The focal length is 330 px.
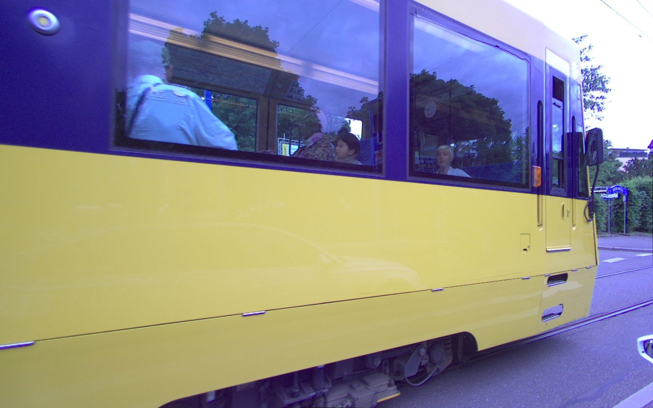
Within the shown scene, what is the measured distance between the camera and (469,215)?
2.59m

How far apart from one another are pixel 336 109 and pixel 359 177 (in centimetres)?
42

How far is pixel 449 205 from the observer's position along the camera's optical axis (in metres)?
2.48

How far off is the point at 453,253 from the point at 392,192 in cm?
71

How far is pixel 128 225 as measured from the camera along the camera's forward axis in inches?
57.0

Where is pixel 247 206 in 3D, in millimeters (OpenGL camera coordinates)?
(-421, 1, -1722)

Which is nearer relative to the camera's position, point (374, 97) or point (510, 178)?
point (374, 97)

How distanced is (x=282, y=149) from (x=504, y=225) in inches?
84.8

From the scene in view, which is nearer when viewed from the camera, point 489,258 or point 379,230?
point 379,230

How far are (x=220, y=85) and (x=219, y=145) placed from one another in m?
0.27

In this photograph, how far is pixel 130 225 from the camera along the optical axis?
1446 millimetres

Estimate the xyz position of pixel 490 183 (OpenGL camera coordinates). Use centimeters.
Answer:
(158, 22, -327)

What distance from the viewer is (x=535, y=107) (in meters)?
3.10

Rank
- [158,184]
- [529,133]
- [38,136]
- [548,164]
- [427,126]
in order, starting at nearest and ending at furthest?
[38,136]
[158,184]
[427,126]
[529,133]
[548,164]

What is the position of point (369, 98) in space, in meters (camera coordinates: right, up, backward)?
(0.26, 0.66, -2.12)

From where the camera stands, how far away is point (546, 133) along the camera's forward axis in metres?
3.22

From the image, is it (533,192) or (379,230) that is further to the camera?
(533,192)

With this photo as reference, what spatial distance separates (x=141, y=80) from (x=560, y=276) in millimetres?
3966

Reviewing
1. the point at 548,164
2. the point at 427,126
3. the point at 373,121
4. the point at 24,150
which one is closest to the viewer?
the point at 24,150

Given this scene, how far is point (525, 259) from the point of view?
2975 millimetres

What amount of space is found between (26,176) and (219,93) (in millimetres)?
803

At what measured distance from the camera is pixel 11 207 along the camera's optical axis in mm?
1111

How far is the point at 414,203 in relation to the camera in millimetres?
2315
